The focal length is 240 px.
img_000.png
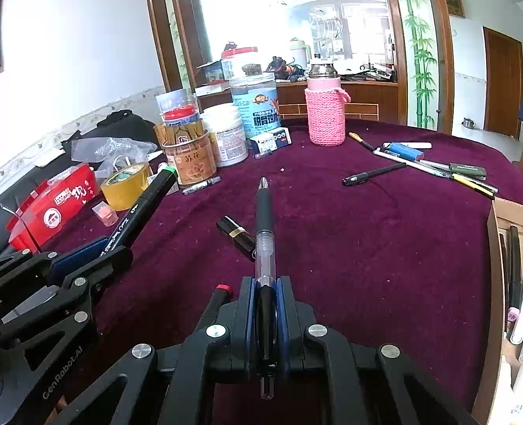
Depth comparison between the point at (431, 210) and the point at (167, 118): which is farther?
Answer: For the point at (431, 210) versus the point at (167, 118), the deeper object is the point at (167, 118).
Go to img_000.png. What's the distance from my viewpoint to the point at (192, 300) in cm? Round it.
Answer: The point at (192, 300) sits 21 cm from the camera.
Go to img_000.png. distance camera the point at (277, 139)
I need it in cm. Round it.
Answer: The point at (277, 139) sits 48 cm from the camera.
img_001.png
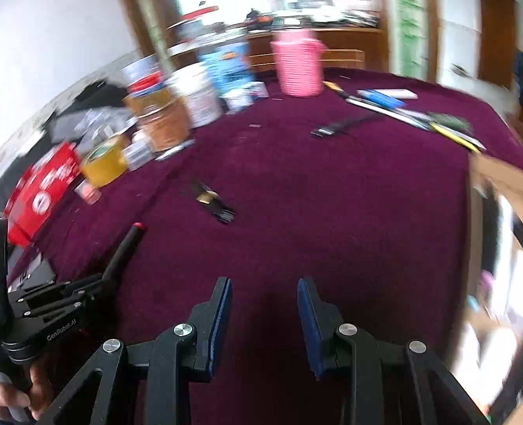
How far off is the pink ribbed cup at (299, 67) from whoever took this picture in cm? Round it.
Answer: Looking through the camera, the pink ribbed cup at (299, 67) is about 40 cm away.
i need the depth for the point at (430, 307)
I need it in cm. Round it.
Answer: The camera is separated from the point at (430, 307) by 15 cm.
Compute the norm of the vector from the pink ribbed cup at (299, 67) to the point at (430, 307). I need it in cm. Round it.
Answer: As the crow flies, the pink ribbed cup at (299, 67) to the point at (430, 307) is 44 cm.
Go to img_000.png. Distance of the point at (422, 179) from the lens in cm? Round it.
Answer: The camera is separated from the point at (422, 179) by 32 cm.
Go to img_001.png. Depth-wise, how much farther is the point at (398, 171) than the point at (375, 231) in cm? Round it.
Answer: From the camera, the point at (398, 171) is more distant than the point at (375, 231) by 5 cm.
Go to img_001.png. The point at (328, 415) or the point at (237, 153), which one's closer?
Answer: Of the point at (237, 153) and the point at (328, 415), nearest the camera position is the point at (328, 415).
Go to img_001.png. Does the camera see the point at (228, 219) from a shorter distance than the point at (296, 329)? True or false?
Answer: False.
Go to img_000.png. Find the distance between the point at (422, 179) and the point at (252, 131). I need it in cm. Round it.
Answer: Going straight from the point at (422, 179) to the point at (252, 131) covers 35 cm.
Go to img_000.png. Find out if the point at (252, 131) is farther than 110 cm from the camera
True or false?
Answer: False.
